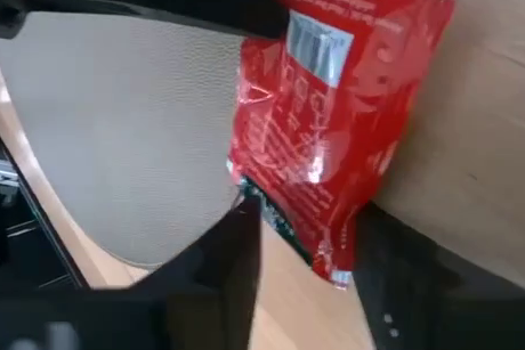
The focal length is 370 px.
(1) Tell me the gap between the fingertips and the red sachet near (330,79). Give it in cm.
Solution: 4.6 centimetres
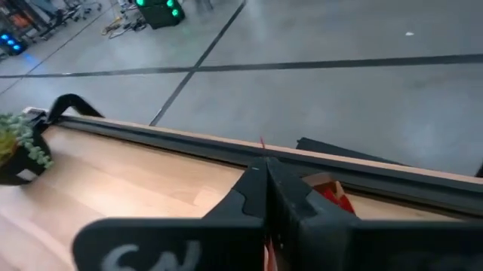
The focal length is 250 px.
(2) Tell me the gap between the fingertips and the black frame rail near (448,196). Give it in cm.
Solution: 14.6 centimetres
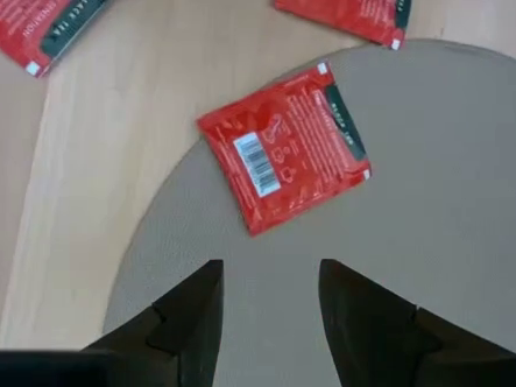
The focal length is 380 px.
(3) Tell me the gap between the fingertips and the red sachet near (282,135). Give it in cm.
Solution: 9.9 centimetres
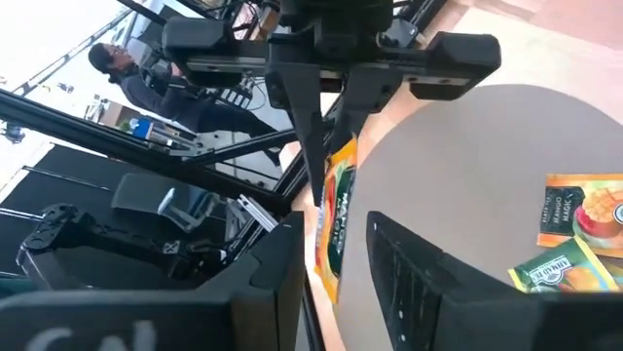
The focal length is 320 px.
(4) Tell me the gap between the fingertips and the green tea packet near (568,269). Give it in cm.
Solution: 24.1 centimetres
